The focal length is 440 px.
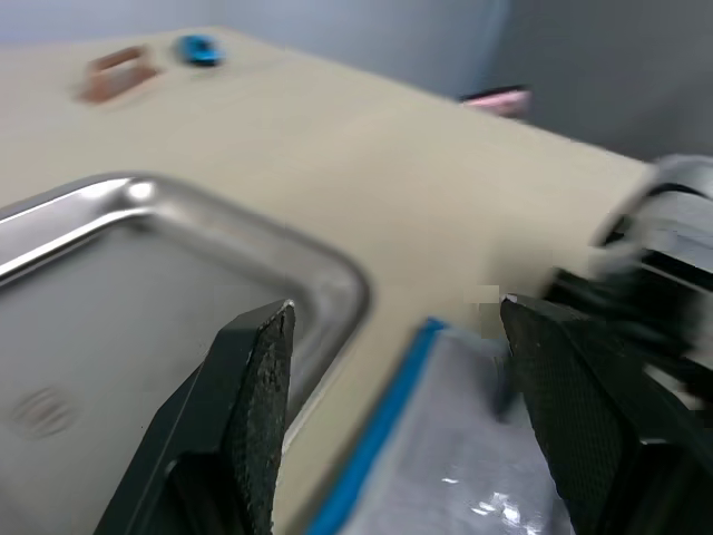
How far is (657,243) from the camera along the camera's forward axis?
0.22 metres

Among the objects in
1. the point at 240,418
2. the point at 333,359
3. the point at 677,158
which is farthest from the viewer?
the point at 677,158

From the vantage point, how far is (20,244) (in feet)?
0.83

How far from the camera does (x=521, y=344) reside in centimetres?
9.2

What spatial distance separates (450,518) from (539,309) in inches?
5.41

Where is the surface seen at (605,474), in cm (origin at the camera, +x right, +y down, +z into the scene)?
(3.5, 3.0, 6.2)

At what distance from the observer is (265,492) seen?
0.07 metres

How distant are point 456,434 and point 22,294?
9.85 inches

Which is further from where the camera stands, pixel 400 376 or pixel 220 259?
pixel 220 259

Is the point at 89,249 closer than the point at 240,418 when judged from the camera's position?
No

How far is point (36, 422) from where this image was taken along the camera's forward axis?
0.18 metres

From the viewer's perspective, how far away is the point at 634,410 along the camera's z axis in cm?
5.8

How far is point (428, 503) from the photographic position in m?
0.19

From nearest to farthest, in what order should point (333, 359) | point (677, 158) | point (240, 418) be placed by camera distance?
1. point (240, 418)
2. point (333, 359)
3. point (677, 158)

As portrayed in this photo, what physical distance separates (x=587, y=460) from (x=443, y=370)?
0.611ft

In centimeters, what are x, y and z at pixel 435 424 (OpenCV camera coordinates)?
(3.9, 7.9, 22.1)

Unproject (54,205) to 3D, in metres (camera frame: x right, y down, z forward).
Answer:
(-0.189, -0.037, 0.270)

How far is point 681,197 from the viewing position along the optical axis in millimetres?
235

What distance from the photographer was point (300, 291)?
273mm

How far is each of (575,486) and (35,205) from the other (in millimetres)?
312

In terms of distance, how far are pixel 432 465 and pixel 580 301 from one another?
10.2 centimetres

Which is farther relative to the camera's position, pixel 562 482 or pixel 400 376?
pixel 400 376
